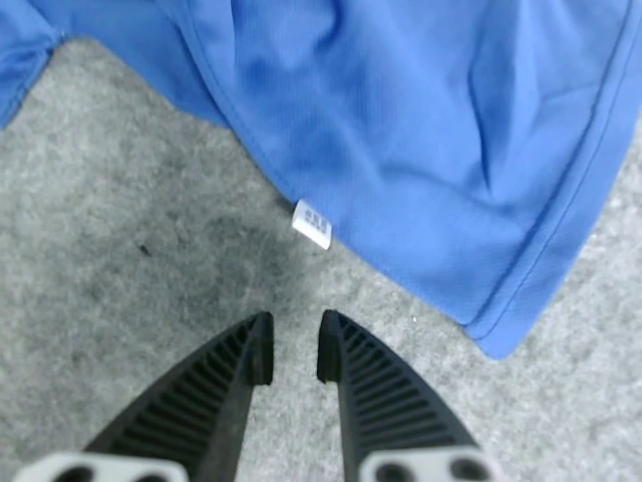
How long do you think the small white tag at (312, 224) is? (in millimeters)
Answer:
17 millimeters
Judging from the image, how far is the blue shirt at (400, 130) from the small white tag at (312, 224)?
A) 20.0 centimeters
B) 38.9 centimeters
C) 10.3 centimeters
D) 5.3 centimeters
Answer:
D
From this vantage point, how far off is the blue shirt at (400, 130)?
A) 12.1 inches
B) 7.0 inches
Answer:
B
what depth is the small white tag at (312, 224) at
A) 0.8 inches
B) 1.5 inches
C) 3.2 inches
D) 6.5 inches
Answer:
D
